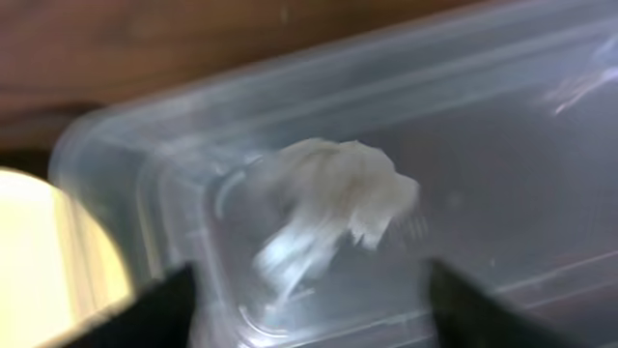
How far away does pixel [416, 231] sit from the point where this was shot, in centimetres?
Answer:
Depth: 19.2 cm.
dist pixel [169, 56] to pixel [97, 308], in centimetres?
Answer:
Somewhere around 16.4 cm.
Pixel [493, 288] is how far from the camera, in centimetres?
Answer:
Estimated at 18.9 cm.
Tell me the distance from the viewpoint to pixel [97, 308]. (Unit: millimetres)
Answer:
I'd estimate 181 mm.
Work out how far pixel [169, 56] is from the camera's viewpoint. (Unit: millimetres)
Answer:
I'd say 212 mm.
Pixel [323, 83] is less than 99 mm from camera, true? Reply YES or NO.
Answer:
NO
